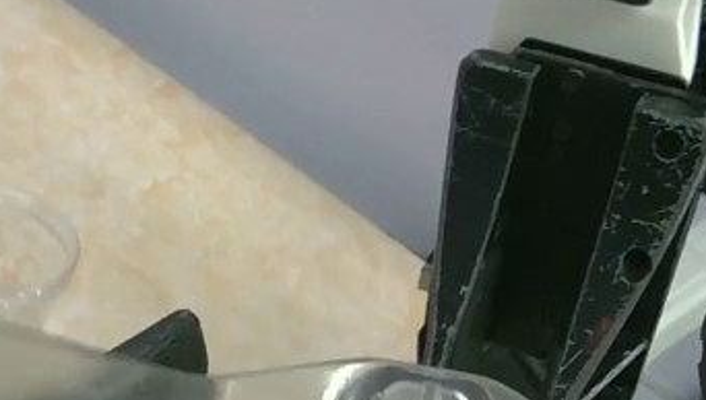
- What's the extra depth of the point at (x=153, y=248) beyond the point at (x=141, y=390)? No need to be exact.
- 55 cm
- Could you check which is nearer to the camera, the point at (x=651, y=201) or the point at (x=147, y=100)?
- The point at (x=651, y=201)
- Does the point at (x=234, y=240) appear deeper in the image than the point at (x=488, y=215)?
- Yes
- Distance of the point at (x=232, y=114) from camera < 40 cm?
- No
